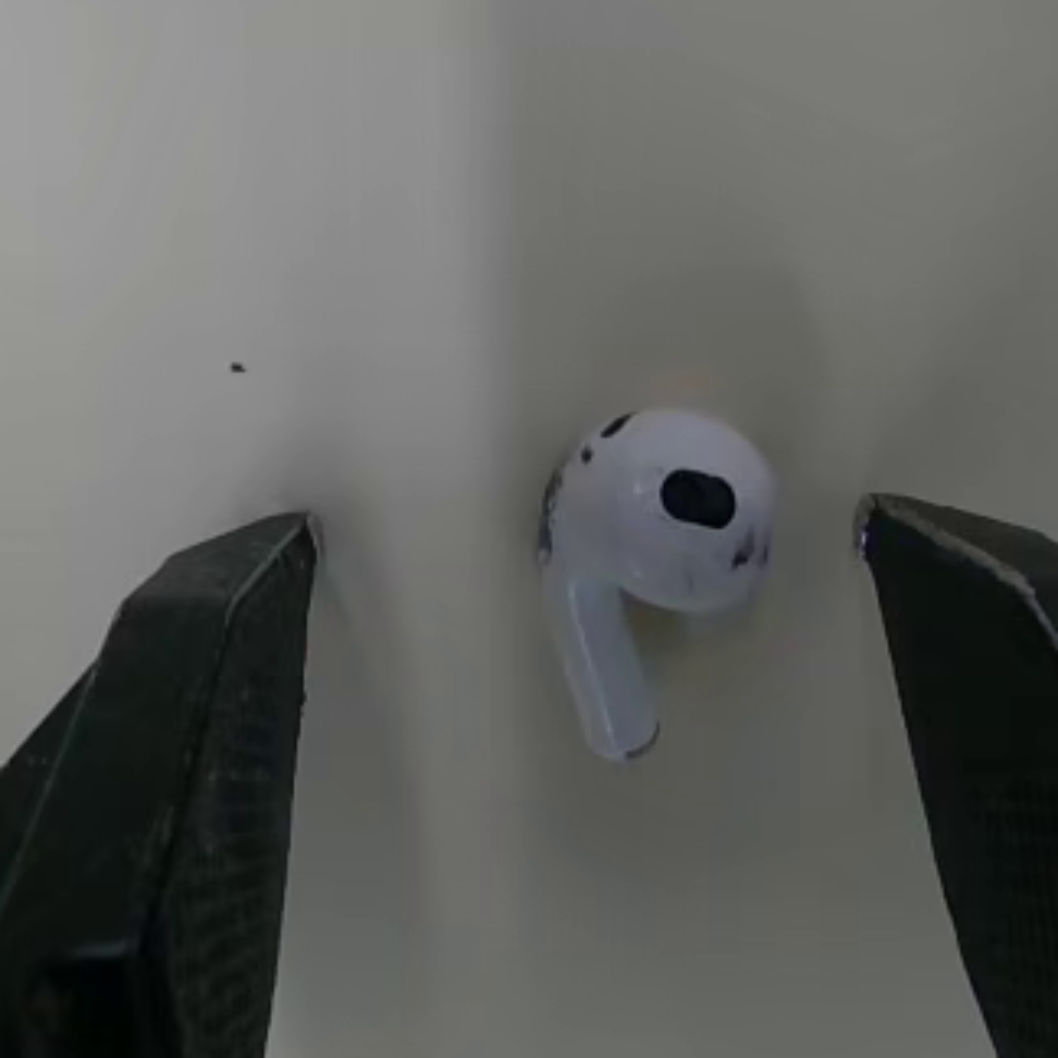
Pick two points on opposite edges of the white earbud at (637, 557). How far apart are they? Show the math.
Actual size ≈ 2.3 cm
Opposite edges: (562, 665), (731, 424)
Apparent size = √((731 - 562)² + (665 - 424)²) = 294 px
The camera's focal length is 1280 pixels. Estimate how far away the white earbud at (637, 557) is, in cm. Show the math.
Distance from the camera = focal length × actual size / apparent size = 1280 × 2.3 / 294 = 10.0 cm
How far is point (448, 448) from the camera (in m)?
0.10
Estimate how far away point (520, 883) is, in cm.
11.0
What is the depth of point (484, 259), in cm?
9.8
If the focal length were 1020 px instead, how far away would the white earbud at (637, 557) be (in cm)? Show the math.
Distance from the camera = focal length × actual size / apparent size = 1020 × 2.3 / 294 = 8.0 cm
